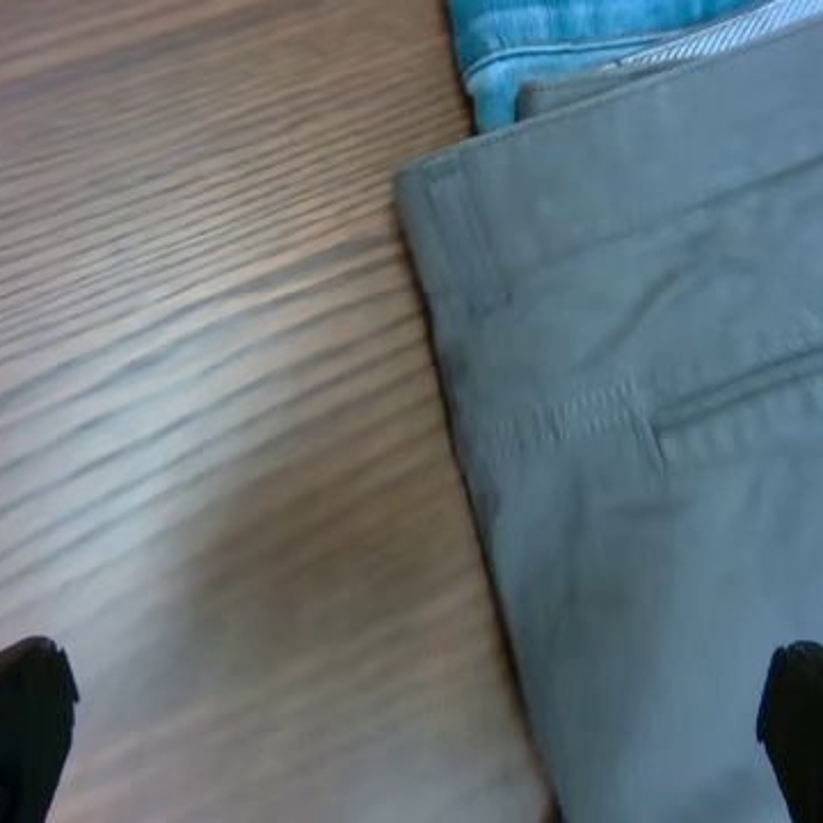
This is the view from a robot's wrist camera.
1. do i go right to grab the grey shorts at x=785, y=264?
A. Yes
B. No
A
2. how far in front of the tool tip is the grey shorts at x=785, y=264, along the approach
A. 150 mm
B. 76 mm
A
